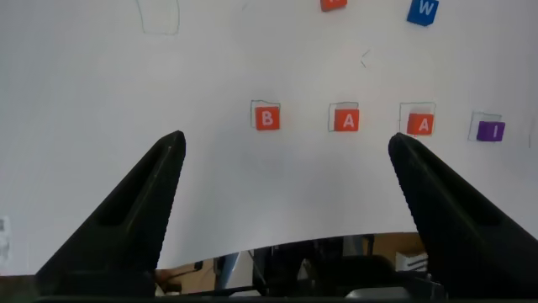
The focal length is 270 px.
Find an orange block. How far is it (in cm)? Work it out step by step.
Location: (267, 114)
Opposite edges: (256, 119), (279, 117)
Span in the image = sqrt((279 - 256)^2 + (119 - 117)^2) = 23 px
Physical span: about 3.1 cm
Distance from the camera = focal length * physical span / span in the image = 270 * 3.1 / 23 = 36.4 cm
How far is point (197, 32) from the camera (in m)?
0.336
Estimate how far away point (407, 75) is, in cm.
38.5
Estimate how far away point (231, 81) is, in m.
0.354
